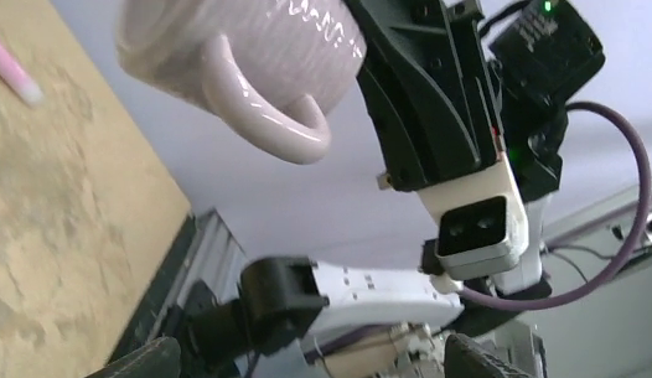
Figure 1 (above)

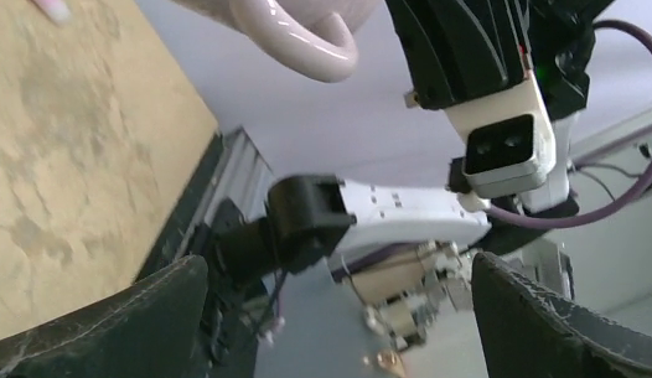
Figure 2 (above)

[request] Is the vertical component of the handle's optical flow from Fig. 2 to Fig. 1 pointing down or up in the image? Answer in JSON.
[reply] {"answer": "down"}
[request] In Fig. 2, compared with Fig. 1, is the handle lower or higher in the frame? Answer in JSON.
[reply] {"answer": "higher"}
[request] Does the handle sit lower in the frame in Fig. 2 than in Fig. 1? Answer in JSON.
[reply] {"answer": "no"}
